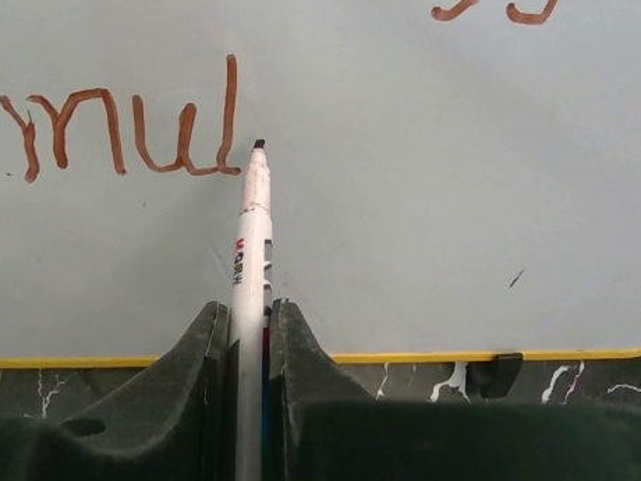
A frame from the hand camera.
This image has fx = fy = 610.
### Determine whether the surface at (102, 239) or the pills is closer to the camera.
I don't see any pills in this image.

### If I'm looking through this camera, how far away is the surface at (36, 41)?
166 mm

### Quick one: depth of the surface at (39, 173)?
195 mm

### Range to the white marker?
154 mm

